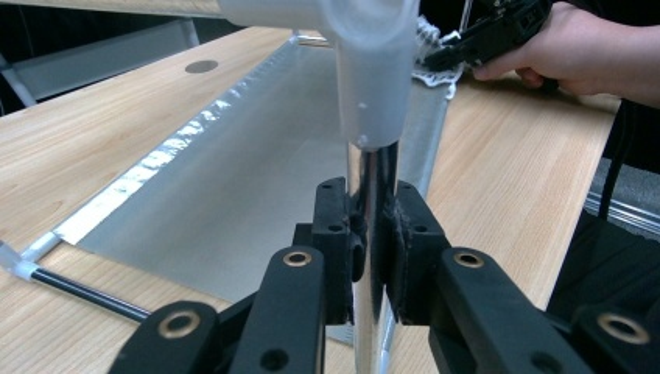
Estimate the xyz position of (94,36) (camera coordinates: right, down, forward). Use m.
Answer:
(-1.054, -0.673, 1.499)

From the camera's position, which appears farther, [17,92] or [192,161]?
[17,92]

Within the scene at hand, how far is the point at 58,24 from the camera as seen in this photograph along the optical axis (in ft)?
4.714

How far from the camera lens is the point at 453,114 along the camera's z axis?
37.5 cm

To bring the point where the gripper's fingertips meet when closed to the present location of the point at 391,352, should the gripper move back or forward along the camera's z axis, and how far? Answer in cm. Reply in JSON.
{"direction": "forward", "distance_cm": 7.4}

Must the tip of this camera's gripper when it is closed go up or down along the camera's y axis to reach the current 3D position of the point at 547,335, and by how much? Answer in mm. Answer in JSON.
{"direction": "down", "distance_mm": 16}

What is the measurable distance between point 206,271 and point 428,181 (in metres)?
0.193

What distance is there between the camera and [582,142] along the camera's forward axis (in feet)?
1.069

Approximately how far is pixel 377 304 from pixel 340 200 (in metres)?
0.031

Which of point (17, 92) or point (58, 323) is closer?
point (58, 323)

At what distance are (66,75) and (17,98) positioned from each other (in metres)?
0.187

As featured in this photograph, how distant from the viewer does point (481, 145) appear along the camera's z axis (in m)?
0.329

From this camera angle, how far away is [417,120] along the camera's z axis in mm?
370

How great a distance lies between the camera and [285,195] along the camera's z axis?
28.8cm

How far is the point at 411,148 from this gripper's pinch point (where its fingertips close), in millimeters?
234

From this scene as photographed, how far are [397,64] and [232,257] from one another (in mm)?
211

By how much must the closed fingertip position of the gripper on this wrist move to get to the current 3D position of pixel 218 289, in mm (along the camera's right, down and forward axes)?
(-84, 61, 111)

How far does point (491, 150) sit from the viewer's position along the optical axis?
0.323 metres

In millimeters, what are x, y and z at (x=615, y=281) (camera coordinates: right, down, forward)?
(218, 72, 255)

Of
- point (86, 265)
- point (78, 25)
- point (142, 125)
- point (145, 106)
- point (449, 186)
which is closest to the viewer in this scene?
point (86, 265)

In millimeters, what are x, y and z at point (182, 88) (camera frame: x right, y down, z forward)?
(-201, -136, 462)

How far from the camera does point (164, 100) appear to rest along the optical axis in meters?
0.435

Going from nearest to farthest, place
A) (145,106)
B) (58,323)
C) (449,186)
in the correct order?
(58,323) → (449,186) → (145,106)

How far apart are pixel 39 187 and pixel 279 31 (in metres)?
0.455

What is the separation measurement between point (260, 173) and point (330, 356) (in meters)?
0.176

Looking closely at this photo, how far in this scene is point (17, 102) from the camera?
4.294 ft

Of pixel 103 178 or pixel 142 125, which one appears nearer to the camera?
pixel 103 178
